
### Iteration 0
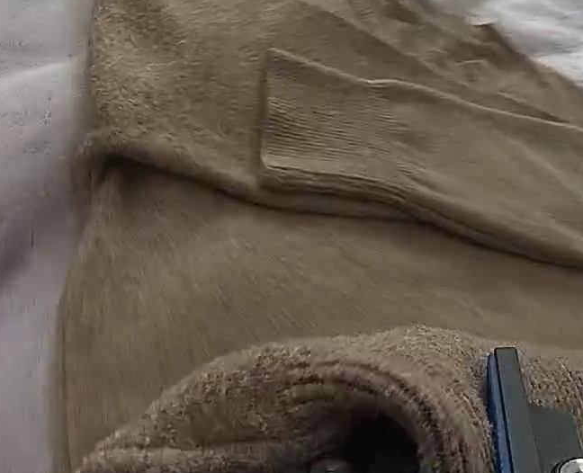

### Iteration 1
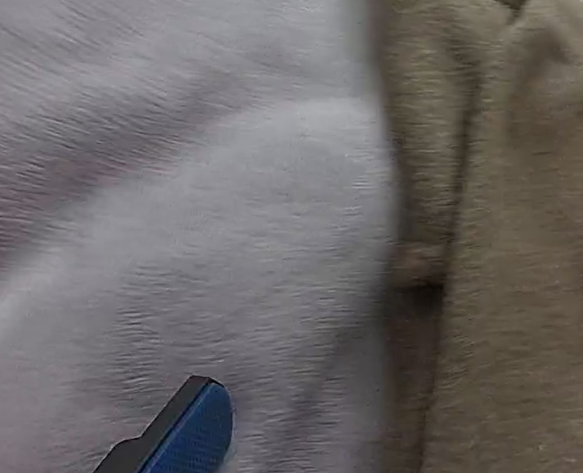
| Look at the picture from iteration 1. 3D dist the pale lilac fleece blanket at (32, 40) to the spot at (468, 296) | 141 mm |
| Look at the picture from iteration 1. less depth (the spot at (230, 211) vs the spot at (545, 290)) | the spot at (230, 211) |
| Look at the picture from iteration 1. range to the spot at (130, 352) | 118 mm |
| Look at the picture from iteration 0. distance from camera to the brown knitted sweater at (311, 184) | 250 mm |
